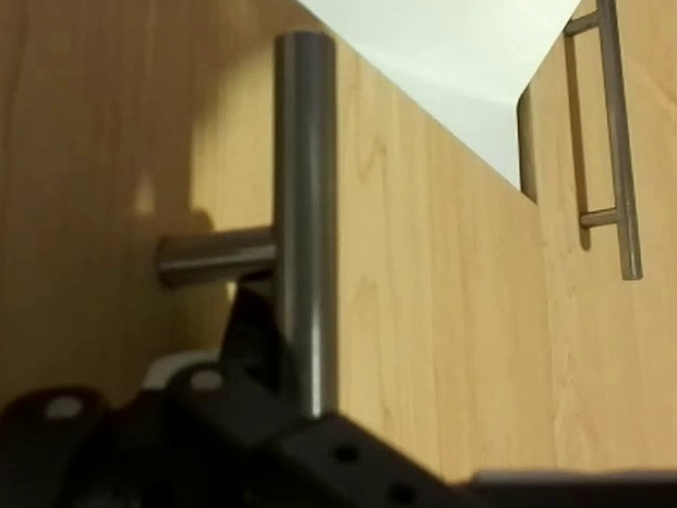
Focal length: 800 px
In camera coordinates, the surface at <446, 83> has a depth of four hundred forty-one millimetres.
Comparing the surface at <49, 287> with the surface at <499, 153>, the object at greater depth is the surface at <499, 153>.
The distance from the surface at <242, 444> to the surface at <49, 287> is forty-eight millimetres.
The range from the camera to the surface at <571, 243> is four hundred eighty-two millimetres.
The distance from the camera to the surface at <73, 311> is one hundred thirty-one millimetres.
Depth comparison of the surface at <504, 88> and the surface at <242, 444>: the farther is the surface at <504, 88>.
